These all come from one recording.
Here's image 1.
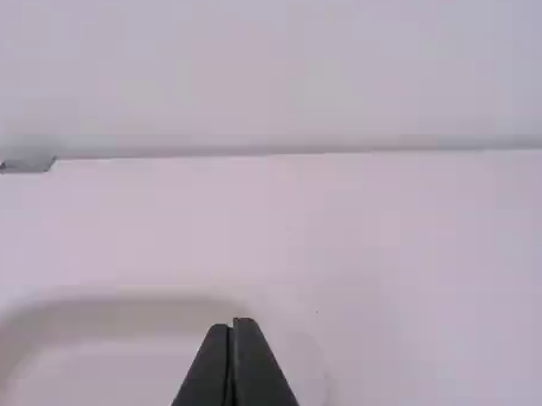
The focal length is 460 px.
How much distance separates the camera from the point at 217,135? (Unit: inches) 22.9
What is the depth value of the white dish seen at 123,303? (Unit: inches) 12.9
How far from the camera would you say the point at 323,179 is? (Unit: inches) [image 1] 21.1
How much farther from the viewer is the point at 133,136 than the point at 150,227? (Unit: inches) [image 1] 4.8
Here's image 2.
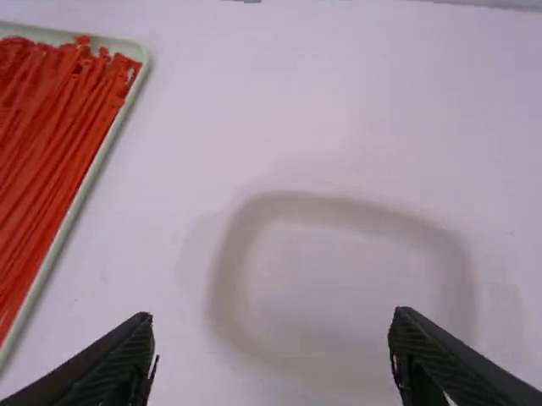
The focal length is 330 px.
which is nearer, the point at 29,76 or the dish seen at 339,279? dish seen at 339,279
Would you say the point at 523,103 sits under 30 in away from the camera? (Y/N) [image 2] Y
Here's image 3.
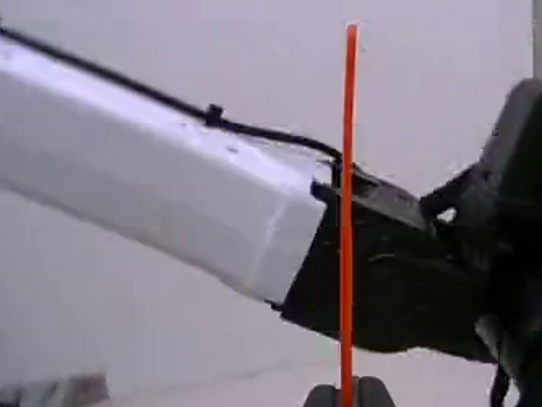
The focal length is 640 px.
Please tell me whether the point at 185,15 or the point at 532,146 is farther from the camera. point at 185,15
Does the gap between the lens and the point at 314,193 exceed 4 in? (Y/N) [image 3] Y
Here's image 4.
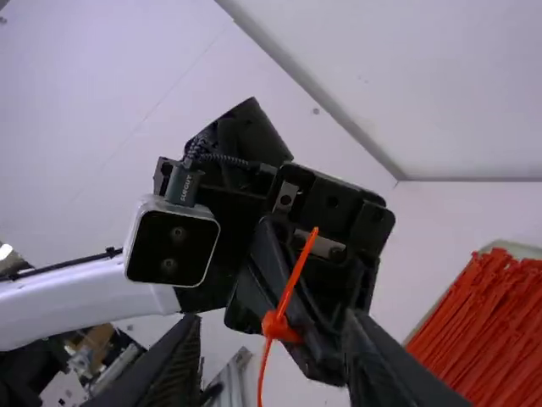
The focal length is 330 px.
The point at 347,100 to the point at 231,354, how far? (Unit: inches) 28.4
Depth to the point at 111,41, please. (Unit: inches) 30.6
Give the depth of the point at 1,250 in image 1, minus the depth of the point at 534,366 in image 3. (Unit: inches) 8.4
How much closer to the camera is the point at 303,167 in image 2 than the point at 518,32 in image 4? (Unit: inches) 2.7
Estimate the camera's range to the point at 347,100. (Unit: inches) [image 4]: 32.0
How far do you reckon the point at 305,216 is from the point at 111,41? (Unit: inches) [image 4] 32.2
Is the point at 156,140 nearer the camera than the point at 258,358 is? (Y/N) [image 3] Y
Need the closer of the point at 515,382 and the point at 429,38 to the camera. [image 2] point at 515,382
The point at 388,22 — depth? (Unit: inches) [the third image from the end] 14.7
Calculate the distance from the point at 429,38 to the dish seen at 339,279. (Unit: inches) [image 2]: 11.2
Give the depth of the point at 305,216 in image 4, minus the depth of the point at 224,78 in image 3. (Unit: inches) -23.7
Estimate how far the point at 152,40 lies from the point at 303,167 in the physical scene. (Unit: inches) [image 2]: 9.7
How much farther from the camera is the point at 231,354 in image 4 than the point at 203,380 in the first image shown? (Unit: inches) 31.9
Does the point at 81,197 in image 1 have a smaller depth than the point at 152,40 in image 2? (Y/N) N
